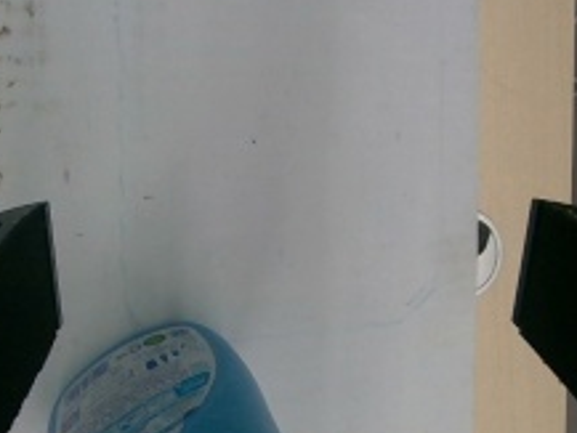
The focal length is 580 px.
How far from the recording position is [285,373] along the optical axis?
31.2cm

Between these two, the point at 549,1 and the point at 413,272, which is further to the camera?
the point at 549,1

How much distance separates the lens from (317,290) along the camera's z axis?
12.35 inches

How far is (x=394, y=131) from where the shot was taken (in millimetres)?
323

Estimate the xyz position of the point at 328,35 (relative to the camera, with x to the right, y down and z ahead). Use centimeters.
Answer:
(2.0, -9.5, 30.3)

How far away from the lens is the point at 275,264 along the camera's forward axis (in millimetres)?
303

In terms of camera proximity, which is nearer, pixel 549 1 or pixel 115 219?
pixel 115 219

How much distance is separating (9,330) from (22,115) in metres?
0.193

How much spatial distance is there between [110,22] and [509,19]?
24.9 centimetres

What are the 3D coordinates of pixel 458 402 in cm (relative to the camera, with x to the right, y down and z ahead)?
(9.9, 10.9, 35.7)

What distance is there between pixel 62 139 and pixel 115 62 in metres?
0.044

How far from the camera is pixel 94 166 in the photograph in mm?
263

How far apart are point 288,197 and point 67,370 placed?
0.138 meters

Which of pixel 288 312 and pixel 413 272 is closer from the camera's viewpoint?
pixel 288 312

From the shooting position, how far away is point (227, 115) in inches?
11.24

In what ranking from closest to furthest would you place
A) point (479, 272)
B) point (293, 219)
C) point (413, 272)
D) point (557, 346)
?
1. point (557, 346)
2. point (293, 219)
3. point (413, 272)
4. point (479, 272)

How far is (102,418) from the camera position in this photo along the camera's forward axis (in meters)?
0.213

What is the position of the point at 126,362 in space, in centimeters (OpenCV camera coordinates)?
(-7.1, 6.3, 24.7)

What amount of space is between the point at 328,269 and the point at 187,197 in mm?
86

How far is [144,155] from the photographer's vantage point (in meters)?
0.272

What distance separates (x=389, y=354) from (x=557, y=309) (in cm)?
24.7

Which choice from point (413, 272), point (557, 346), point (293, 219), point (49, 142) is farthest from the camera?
point (413, 272)

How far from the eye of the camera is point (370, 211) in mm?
322
